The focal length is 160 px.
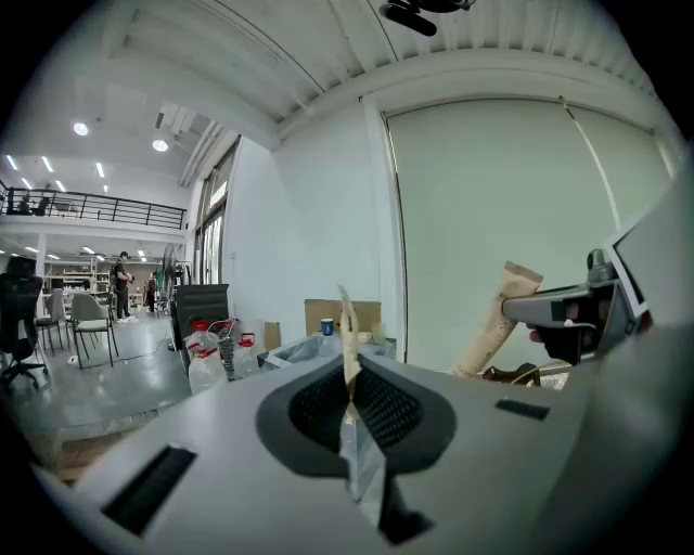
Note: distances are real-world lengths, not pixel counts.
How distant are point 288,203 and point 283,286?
759 millimetres

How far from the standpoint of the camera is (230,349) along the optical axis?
119.4cm

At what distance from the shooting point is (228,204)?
2.074 meters

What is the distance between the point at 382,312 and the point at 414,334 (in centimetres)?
34.1

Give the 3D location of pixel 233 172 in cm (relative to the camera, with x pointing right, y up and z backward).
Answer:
(-188.9, 172.5, -209.9)

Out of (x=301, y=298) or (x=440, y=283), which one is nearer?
(x=440, y=283)

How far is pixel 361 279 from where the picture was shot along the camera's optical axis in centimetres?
101.7

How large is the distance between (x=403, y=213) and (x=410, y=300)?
0.611m

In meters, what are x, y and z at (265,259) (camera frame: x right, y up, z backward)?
(-0.837, 0.177, -1.538)

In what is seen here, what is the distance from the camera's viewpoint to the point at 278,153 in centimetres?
147.7

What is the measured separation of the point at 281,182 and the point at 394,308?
1.546m

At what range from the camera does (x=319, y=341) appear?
0.942 metres

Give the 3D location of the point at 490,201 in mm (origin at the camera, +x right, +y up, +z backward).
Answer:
(906, 485, -788)

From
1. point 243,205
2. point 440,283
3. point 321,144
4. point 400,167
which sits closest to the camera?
point 440,283

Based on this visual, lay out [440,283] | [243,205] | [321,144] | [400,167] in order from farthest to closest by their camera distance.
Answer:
[243,205] → [321,144] → [400,167] → [440,283]

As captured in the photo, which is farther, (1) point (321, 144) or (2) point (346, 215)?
(1) point (321, 144)

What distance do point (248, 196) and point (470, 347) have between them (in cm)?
239.7

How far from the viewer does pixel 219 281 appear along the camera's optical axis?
288.4 cm

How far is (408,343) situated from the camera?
3.455ft

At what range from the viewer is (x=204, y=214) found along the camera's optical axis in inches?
142.69

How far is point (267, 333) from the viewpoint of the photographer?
1.449 meters

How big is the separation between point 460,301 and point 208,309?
6.630 ft
